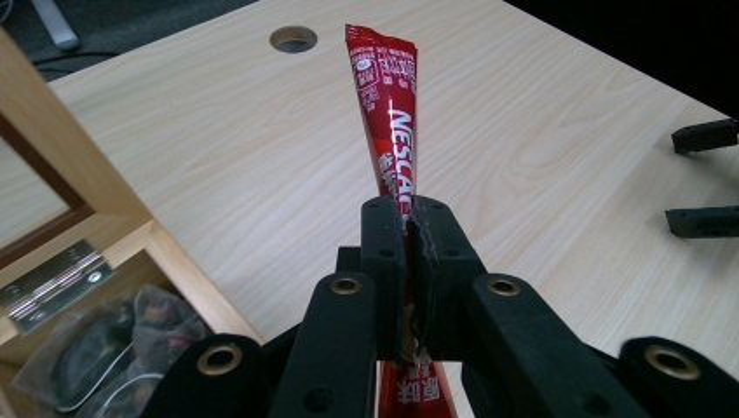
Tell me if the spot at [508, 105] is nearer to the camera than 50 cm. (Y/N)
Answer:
Y
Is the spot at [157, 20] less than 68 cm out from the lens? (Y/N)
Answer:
N
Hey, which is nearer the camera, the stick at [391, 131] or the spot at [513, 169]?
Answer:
When the stick at [391, 131] and the spot at [513, 169] are compared by distance to the camera, the closer is the stick at [391, 131].
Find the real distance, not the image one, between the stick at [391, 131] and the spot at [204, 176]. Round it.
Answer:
Going straight from the stick at [391, 131] to the spot at [204, 176] covers 23 cm.
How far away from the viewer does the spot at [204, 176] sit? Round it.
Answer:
Seen from the camera, the spot at [204, 176] lies at a depth of 29 cm.
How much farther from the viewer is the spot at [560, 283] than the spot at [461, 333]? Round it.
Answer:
The spot at [560, 283] sits deeper in the scene than the spot at [461, 333], by 18 cm.
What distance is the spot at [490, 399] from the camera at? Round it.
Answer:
In this image, the depth of the spot at [490, 399] is roughly 7 cm.
